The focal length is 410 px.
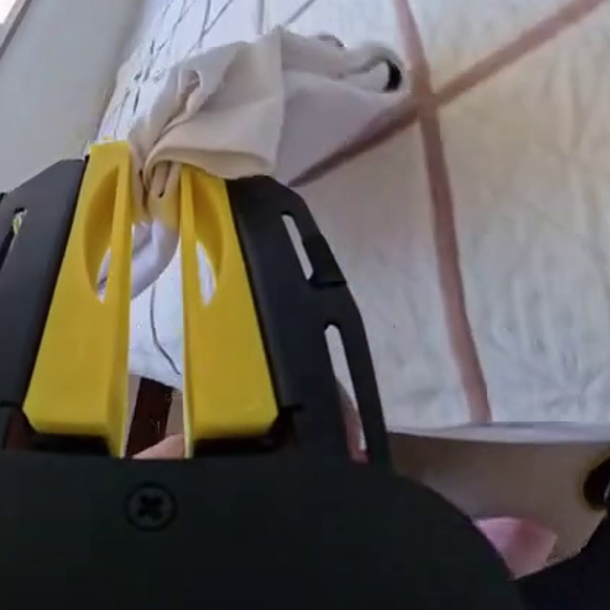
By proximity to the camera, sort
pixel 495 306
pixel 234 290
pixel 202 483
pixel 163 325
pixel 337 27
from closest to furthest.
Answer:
pixel 202 483 → pixel 234 290 → pixel 495 306 → pixel 337 27 → pixel 163 325

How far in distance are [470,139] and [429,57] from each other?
0.223 ft

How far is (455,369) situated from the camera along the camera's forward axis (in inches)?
9.02

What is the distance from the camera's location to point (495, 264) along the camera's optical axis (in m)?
0.20

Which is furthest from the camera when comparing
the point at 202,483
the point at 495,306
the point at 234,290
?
the point at 495,306

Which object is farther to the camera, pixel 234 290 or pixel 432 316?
pixel 432 316

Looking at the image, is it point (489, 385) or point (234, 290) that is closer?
point (234, 290)

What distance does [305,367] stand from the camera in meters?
0.08

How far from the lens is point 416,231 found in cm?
22.9

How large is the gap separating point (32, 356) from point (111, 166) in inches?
2.21

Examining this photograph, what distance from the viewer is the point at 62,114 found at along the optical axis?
1.27 m

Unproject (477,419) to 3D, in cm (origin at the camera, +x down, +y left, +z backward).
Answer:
(6.5, -9.8, -23.0)

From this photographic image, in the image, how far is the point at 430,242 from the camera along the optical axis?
22.3 cm

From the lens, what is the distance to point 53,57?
124.6 cm

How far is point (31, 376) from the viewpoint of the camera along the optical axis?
0.195 feet

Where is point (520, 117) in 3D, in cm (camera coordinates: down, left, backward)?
(-8.3, -11.5, -18.8)

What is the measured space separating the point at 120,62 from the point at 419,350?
1.57 metres

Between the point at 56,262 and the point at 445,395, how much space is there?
0.22 meters

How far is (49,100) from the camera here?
124.3cm

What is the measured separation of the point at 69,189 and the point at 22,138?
62.66 inches

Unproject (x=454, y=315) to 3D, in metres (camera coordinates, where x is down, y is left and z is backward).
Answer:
(0.008, -0.079, -0.220)

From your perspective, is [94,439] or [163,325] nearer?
[94,439]

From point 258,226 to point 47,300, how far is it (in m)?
0.05
